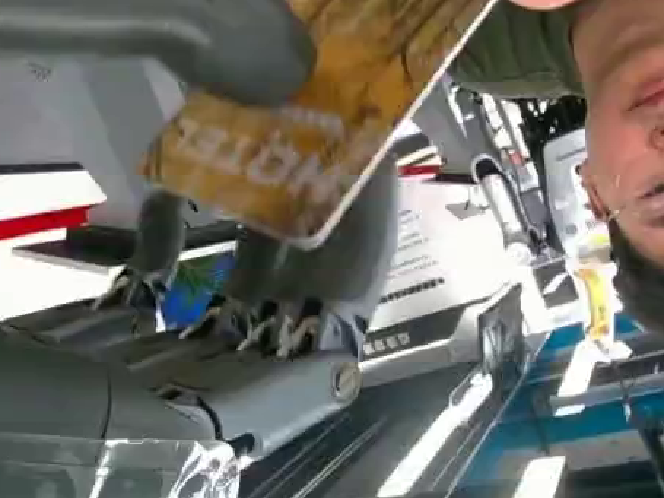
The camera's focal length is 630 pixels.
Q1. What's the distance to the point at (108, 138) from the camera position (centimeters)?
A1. That's 127 centimeters.

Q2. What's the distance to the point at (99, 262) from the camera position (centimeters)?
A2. That's 113 centimeters.

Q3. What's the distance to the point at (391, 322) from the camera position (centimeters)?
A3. That's 670 centimeters.

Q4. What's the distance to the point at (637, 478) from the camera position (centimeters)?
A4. That's 301 centimeters.

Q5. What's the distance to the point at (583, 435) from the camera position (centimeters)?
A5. That's 361 centimeters.

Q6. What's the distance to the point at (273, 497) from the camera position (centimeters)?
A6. That's 468 centimeters.

